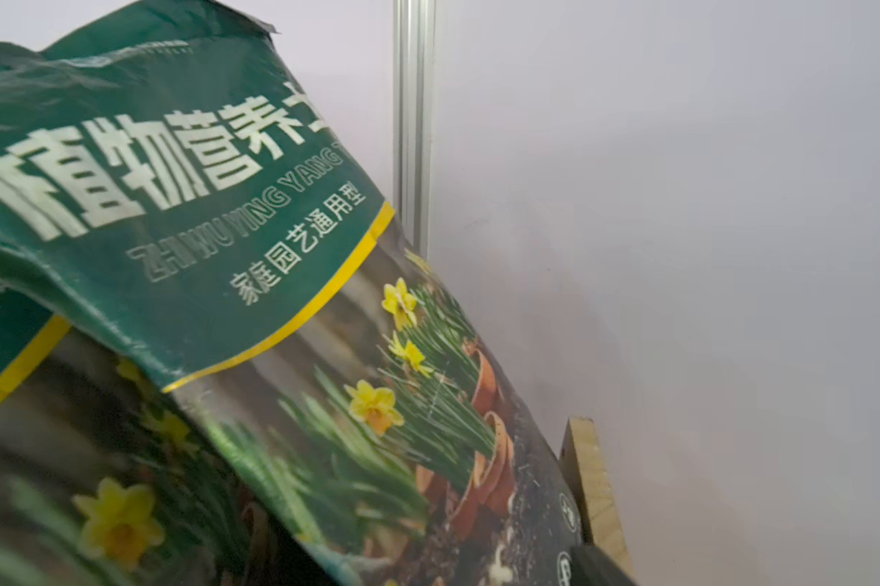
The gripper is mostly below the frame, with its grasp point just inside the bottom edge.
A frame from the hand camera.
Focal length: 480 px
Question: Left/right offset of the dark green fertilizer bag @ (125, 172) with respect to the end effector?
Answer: 8.0 cm left, more or less.

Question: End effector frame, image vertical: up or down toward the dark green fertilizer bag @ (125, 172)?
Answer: Move the hand up.

